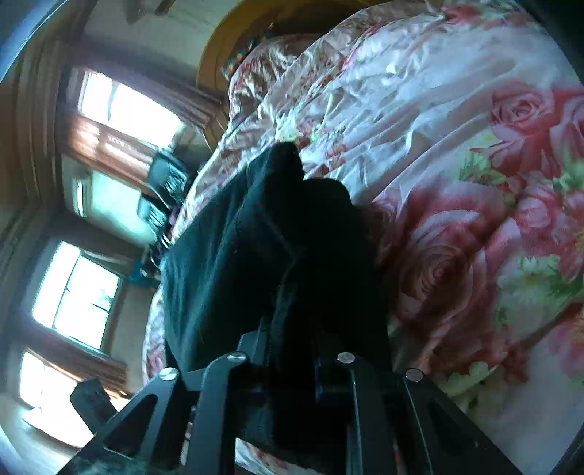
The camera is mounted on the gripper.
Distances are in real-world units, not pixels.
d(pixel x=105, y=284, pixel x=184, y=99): 311.8 centimeters
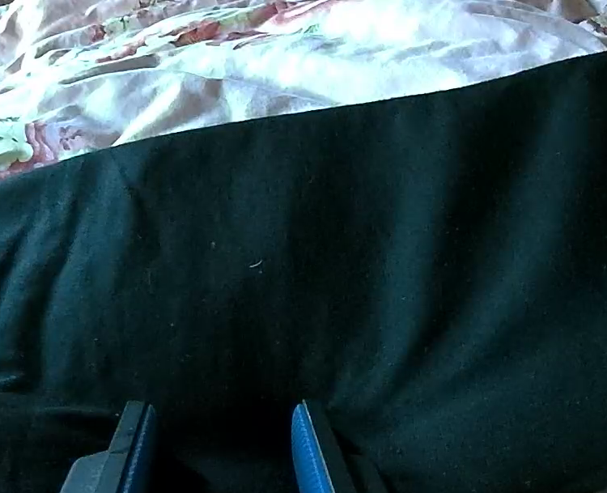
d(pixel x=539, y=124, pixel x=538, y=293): 6.1 centimeters
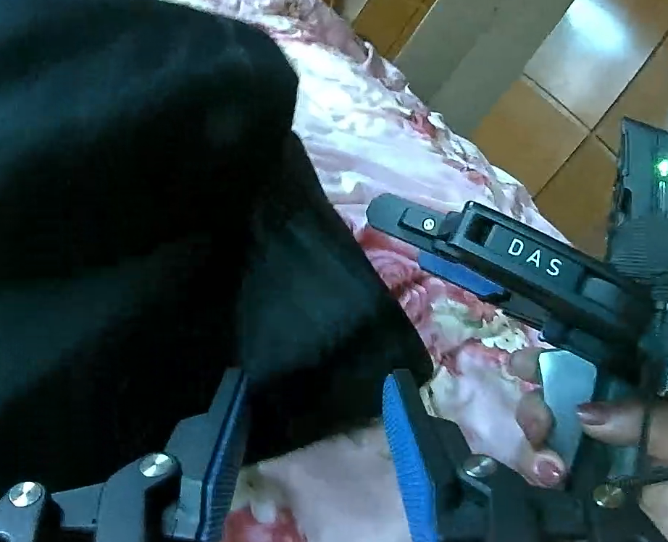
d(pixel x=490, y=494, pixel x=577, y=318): 10.2 centimeters
